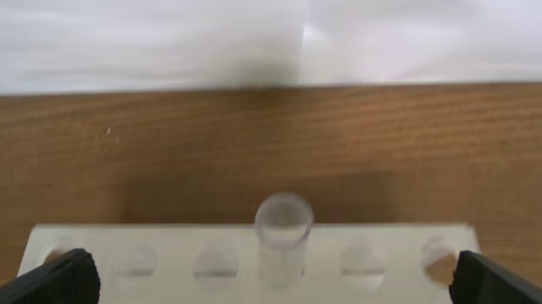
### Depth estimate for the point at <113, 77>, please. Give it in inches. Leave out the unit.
11.6

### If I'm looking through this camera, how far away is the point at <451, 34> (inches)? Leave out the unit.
10.1

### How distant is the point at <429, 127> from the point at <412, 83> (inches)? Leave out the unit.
1.7

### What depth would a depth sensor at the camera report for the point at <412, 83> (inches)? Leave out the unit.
11.7

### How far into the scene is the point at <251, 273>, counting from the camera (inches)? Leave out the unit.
5.5

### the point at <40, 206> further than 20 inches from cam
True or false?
False

